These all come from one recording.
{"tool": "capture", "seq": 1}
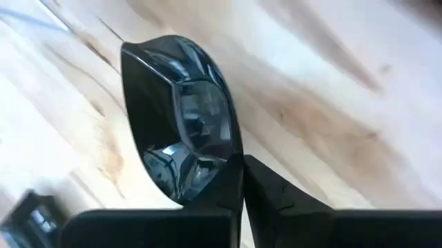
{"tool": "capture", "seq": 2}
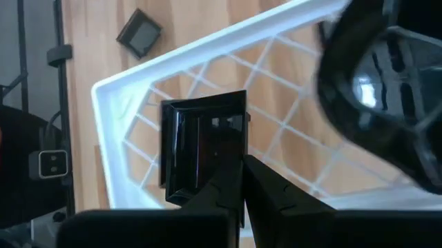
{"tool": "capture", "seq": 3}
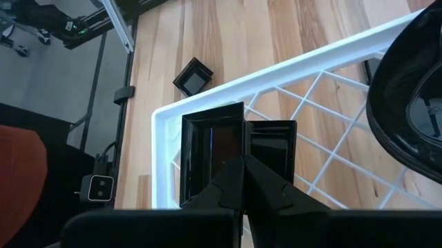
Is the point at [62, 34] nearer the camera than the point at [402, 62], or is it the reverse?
The point at [402, 62] sits closer.
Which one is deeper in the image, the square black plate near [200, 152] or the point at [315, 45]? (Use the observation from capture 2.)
That would be the point at [315, 45].
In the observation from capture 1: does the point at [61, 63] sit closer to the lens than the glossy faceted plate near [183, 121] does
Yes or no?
no
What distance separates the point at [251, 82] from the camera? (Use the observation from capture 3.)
Its depth is about 18.4 centimeters.
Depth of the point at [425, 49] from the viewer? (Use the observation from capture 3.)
Approximately 11.1 centimeters.
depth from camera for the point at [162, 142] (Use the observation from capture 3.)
Roughly 20.6 centimeters from the viewpoint.
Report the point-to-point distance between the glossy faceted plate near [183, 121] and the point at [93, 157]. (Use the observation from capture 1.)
Around 11.3 centimeters, point to point.
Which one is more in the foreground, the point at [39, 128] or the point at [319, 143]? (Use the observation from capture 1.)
The point at [319, 143], it seems.
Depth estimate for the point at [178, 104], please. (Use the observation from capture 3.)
Somewhere near 21.0 centimeters.
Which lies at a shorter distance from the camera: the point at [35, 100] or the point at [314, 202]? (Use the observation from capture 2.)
The point at [314, 202], I think.
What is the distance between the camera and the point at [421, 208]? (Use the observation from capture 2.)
Roughly 11.9 centimeters.
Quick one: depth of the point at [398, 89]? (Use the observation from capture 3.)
It's 11.3 centimeters away.
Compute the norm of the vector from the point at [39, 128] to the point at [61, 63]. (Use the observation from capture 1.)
Around 6.5 centimeters, point to point.
